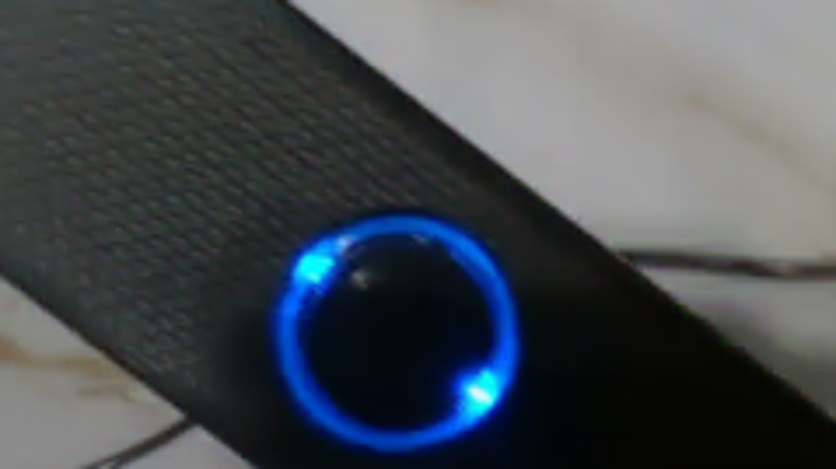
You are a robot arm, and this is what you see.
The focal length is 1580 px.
Prompt: Hey, how wide's the knob? I need it in centimetres.
Response: around 3.6 cm

Prompt: camera to the knob distance pls
I need it in centimetres.
Response: around 23.7 cm

